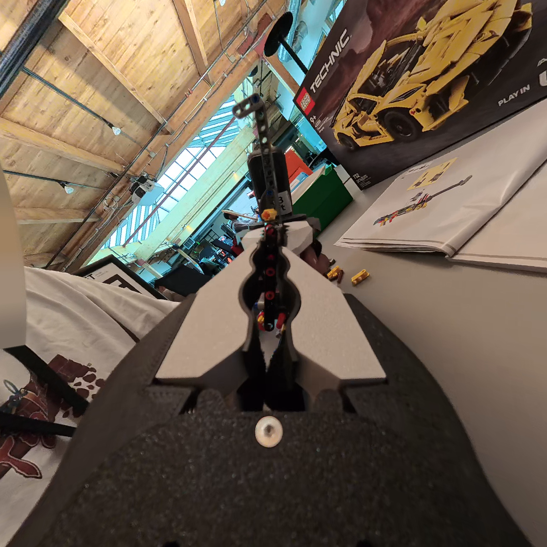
<question>I want to know how far point (x=409, y=265) is from point (x=375, y=69).
(A) 0.64 meters (B) 1.21 meters (C) 0.34 meters</question>
<answer>(C) 0.34 meters</answer>
<question>For this image, determine the depth of point (x=57, y=161).
(A) 5.44 meters (B) 3.39 meters</question>
<answer>(B) 3.39 meters</answer>
<question>the depth at point (x=139, y=52)?
(A) 3.14 meters (B) 5.03 meters (C) 1.96 meters (D) 1.22 meters</question>
<answer>(A) 3.14 meters</answer>
<question>What's the depth to point (x=409, y=265)?
(A) 0.24 meters (B) 1.02 meters (C) 0.63 meters (D) 0.39 meters</question>
<answer>(A) 0.24 meters</answer>
<question>Find the distance between point (x=375, y=69) and the camera.
(A) 0.36 meters (B) 0.65 meters (C) 0.20 meters</question>
<answer>(A) 0.36 meters</answer>
<question>If I'm looking through this camera, how far away is point (x=252, y=195)?
(A) 3.72 meters (B) 6.51 meters</question>
<answer>(A) 3.72 meters</answer>
<question>How far does the camera sit from point (x=490, y=449)?
(A) 0.11 meters (B) 0.20 meters</question>
<answer>(A) 0.11 meters</answer>
<question>Less than 1 meter from the camera: is that where point (x=3, y=43) is?
(A) Yes (B) No</question>
<answer>(B) No</answer>
